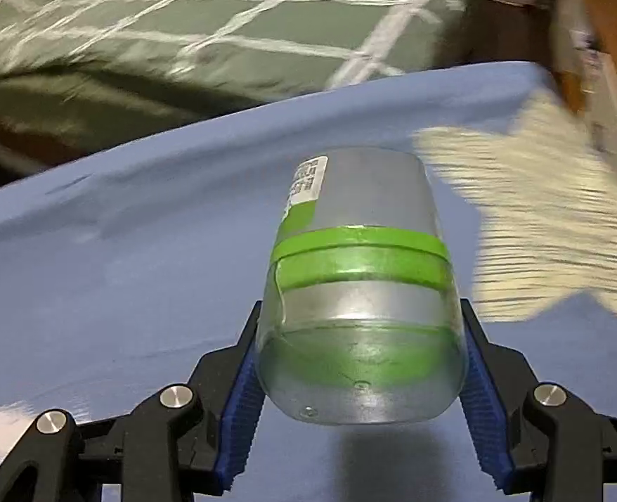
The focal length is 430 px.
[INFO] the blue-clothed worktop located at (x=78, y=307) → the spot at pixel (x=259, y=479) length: 14.7 cm.
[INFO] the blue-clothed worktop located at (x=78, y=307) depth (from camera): 23.8 cm.
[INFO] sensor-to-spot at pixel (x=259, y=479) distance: 18.1 cm.
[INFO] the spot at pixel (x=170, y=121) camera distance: 78.1 cm.
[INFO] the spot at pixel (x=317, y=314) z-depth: 8.8 cm.
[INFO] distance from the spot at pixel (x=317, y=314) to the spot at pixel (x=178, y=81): 75.7 cm.
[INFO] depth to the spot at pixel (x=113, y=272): 25.1 cm.
